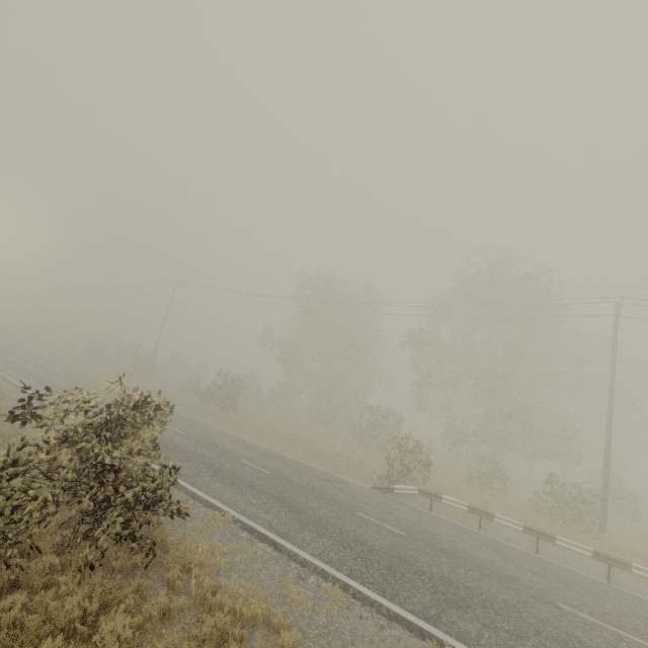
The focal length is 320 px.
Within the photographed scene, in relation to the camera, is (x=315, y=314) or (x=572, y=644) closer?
(x=572, y=644)

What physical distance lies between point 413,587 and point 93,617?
6.70m

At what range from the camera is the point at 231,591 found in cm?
665

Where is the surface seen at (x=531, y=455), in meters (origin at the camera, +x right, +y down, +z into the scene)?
(15.05, 9.53, 23.55)

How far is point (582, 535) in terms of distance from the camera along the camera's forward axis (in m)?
14.2

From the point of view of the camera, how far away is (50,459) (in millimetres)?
6211

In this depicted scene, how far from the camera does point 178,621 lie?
577cm

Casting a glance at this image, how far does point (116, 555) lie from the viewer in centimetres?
710

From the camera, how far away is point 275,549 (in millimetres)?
8562

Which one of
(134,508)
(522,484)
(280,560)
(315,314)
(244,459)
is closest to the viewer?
(134,508)

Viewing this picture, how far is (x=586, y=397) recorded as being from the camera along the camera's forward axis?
33969 mm

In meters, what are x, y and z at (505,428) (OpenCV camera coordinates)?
(12.31, 7.10, 21.95)

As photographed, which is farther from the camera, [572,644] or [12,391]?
[12,391]

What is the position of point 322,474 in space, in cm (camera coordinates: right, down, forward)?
(-7, 716, 1544)

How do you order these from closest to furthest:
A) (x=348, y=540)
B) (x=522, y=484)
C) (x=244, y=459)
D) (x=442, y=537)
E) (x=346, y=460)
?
1. (x=348, y=540)
2. (x=442, y=537)
3. (x=244, y=459)
4. (x=346, y=460)
5. (x=522, y=484)

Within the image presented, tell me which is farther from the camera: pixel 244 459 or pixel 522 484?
pixel 522 484

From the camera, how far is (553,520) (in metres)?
15.6

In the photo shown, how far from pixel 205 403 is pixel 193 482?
15951mm
